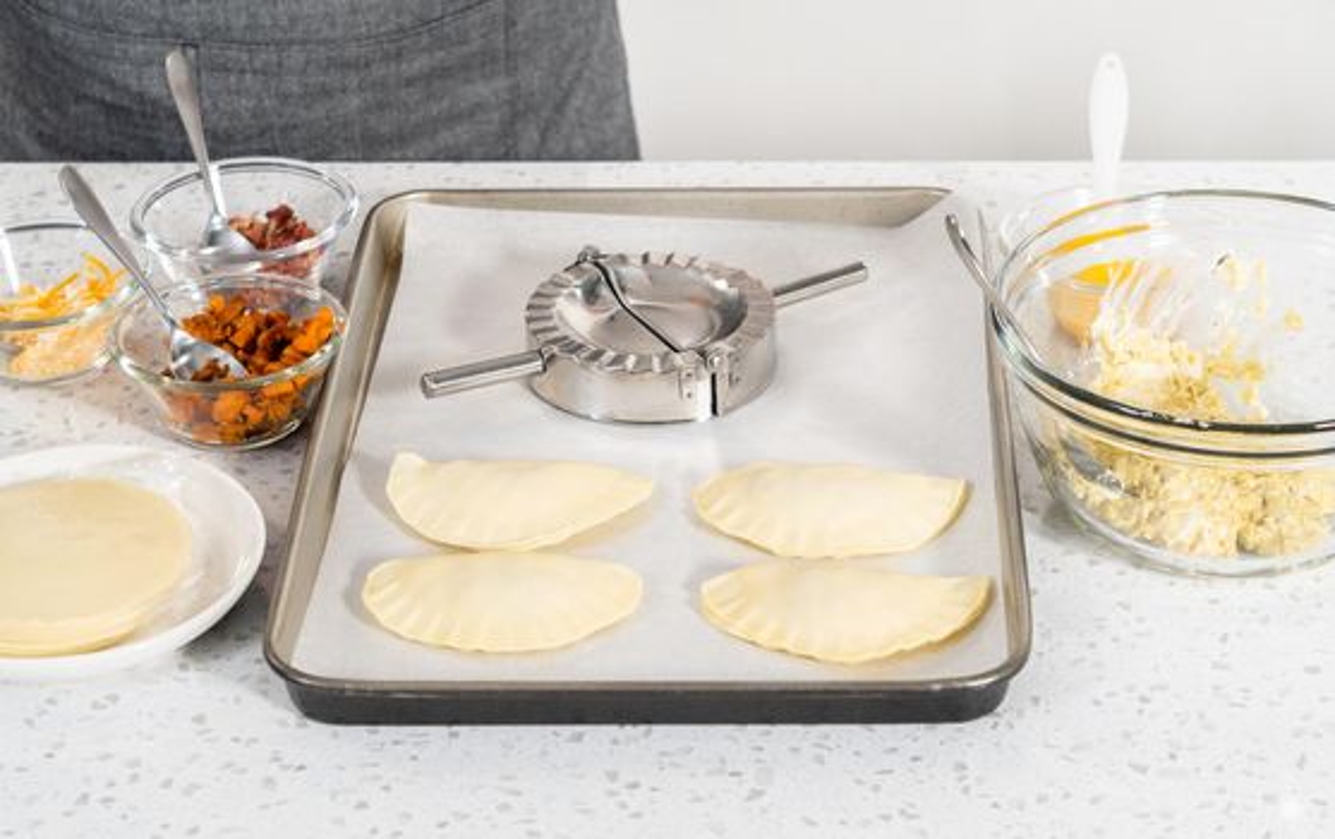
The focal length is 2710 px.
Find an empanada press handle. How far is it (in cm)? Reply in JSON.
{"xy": [482, 372], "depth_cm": 128.2}
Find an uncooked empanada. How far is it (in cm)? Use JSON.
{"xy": [499, 600], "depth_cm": 114.7}
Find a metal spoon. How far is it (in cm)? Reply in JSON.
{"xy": [116, 243], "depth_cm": 131.7}
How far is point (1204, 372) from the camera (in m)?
1.237
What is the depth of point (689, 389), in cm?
127.8
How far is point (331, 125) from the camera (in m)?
1.680
